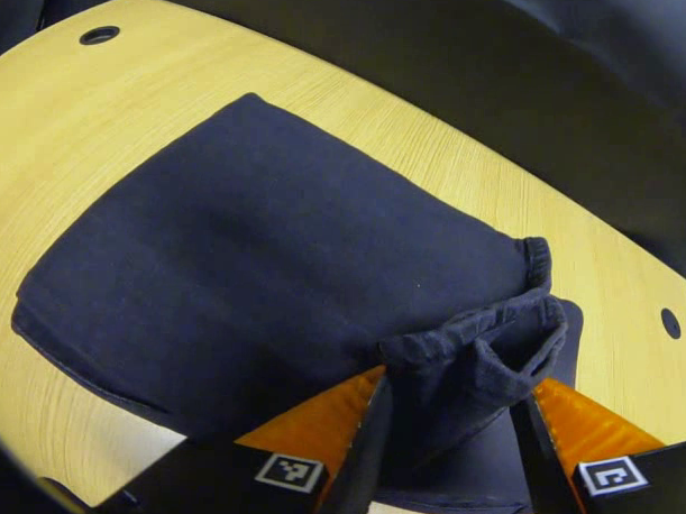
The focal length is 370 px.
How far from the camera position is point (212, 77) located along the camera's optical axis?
1.146 ft

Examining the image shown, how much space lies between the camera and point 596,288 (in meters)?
0.334

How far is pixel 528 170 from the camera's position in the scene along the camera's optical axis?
38.9 cm

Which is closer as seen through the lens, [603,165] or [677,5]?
[677,5]

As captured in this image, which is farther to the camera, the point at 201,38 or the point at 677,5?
the point at 201,38

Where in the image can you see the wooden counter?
(38, 136)

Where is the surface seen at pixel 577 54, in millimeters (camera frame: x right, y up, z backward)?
(209, 227, -239)

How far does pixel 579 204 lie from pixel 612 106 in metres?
0.168

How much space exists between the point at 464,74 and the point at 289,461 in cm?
40.0

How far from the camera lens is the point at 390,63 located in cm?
36.0

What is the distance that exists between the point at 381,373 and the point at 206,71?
402mm

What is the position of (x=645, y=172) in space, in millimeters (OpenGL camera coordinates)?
(352, 115, -305)

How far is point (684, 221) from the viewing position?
327 millimetres

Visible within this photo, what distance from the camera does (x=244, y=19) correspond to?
1.273 ft

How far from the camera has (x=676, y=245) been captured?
1.193 feet

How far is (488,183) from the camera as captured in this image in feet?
1.216

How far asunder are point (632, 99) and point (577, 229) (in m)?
0.198
